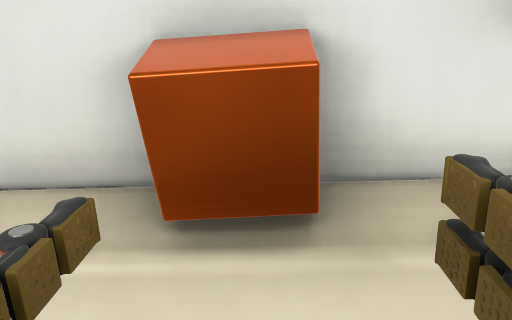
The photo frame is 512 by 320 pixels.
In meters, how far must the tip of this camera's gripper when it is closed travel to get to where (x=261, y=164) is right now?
0.037

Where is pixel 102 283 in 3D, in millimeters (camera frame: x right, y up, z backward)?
(-77, -62, -215)

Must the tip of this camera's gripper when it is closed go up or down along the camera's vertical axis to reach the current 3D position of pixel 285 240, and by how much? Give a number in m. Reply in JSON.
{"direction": "down", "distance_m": 0.020}

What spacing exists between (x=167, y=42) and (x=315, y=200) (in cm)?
10.6

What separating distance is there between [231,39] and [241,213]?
8.6 cm

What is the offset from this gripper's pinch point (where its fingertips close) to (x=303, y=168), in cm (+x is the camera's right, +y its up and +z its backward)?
(1.8, 1.7, -3.2)

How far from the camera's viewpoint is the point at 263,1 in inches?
8.20

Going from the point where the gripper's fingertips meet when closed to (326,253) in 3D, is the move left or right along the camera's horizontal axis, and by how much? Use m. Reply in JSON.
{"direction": "right", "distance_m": 0.030}

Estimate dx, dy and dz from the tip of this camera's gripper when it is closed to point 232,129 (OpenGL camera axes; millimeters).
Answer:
(-14, 34, -22)

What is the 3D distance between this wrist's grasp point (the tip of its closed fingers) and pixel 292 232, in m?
0.057

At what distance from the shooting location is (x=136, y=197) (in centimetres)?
25.2

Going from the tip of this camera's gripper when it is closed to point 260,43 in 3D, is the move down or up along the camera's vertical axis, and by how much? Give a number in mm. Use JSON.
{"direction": "up", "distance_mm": 75}

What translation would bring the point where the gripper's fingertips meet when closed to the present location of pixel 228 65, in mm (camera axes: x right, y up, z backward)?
(-15, 60, -9)

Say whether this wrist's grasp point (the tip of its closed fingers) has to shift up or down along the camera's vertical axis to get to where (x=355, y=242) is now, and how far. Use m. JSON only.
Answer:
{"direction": "down", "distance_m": 0.020}

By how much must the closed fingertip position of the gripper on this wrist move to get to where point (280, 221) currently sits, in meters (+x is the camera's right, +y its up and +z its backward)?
(0.009, -0.012, -0.061)

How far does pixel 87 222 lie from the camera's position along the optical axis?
0.159 m

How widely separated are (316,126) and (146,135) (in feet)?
0.249

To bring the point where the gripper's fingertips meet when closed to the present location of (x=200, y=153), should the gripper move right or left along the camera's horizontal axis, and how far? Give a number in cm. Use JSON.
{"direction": "left", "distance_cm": 2.9}

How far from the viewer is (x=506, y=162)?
0.255m

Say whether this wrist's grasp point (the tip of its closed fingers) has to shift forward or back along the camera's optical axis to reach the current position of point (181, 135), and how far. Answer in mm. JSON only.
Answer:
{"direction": "forward", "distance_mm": 24}
